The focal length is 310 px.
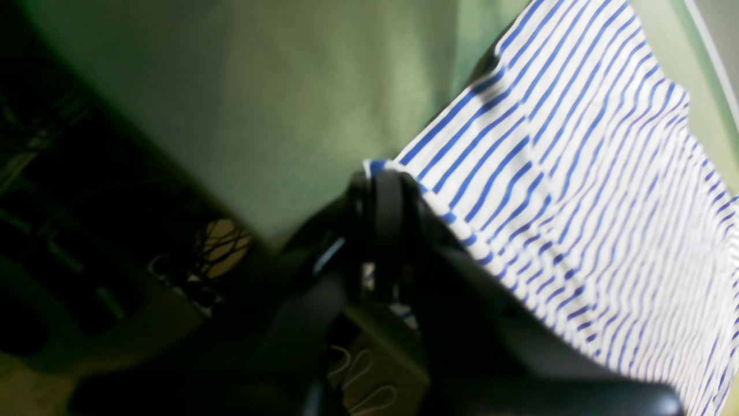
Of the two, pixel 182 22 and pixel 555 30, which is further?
pixel 555 30

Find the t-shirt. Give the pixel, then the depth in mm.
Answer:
[519,191], 285 mm

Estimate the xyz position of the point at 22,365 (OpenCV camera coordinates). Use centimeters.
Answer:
(-85.7, 37.5, 73.8)

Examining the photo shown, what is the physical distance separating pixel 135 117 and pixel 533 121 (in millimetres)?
313

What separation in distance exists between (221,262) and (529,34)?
2.629 feet

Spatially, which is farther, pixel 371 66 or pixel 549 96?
pixel 549 96

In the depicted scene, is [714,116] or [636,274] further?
[714,116]

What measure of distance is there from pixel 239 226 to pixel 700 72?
68.4cm

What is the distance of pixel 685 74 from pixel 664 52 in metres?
0.057

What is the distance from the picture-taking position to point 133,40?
172mm

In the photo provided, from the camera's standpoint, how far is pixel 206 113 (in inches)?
7.28

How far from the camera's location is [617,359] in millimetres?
339

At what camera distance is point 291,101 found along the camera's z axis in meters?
0.207

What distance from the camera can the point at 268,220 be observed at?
194 millimetres

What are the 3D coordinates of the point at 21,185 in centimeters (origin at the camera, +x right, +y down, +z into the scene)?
(-78.5, -5.6, 67.9)

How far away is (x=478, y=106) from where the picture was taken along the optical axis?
0.894 feet

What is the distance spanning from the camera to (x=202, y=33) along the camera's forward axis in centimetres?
18.8

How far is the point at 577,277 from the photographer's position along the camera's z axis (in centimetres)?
31.2
